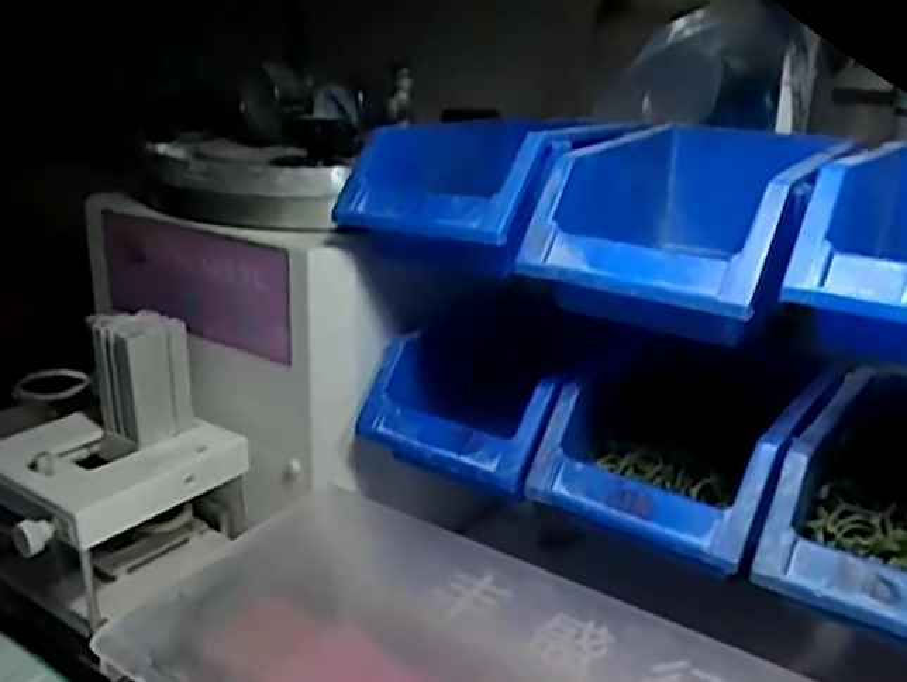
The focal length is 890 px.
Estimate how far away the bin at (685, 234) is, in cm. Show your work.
Endpoints: (516, 270), (853, 145)
Physical span: about 19.8 cm
Span in the image = sqrt((853 - 516)^2 + (270 - 145)^2) = 359 px
Distance from the camera = focal length * physical span / span in the image = 890 * 19.8 / 359 = 49.1 cm
